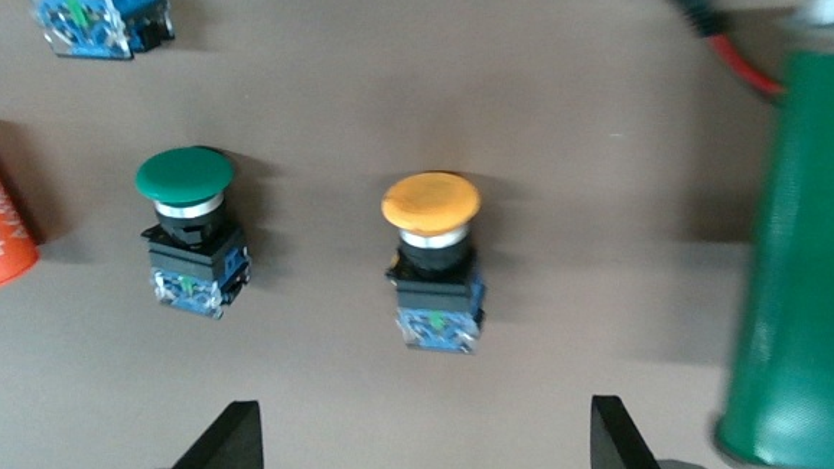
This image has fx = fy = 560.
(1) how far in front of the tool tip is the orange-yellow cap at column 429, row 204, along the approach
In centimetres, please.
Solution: 6.6cm
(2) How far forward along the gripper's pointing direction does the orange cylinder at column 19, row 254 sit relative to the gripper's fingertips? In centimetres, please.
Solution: 12.6cm
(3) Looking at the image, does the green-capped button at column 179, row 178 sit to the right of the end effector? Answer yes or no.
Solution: No
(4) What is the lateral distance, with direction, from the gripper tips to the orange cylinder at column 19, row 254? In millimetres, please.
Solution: 221mm to the left
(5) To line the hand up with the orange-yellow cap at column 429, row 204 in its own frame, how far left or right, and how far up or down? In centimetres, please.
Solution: 0.4cm to the left, then 5.5cm up
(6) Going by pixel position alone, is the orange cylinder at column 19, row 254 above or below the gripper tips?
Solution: Above
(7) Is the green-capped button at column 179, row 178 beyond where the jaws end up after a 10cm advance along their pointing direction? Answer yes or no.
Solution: No
